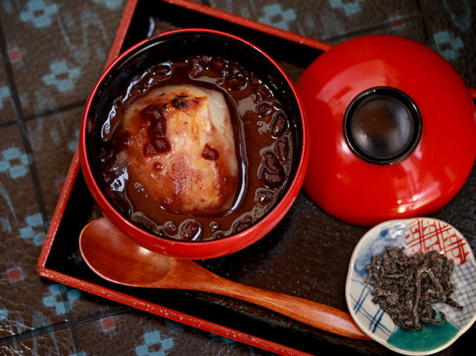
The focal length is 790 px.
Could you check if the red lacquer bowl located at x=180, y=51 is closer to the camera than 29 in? Yes
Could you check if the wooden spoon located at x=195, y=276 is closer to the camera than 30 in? Yes
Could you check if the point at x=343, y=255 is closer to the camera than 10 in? No
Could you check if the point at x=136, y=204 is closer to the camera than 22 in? Yes
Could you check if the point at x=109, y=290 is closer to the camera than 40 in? Yes
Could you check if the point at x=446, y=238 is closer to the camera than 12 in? No
